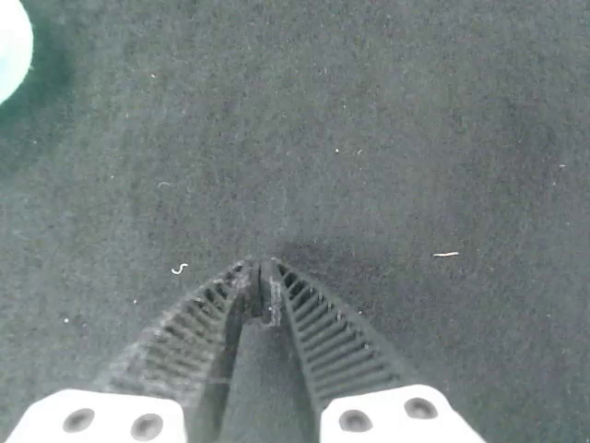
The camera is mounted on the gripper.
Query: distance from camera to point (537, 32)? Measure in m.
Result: 0.16 metres
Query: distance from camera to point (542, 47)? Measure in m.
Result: 0.16 metres
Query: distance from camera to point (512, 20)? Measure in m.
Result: 0.16 metres
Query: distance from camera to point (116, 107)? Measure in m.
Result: 0.14 metres
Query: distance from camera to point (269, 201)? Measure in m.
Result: 0.14 metres
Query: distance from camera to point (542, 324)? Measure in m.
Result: 0.15 metres
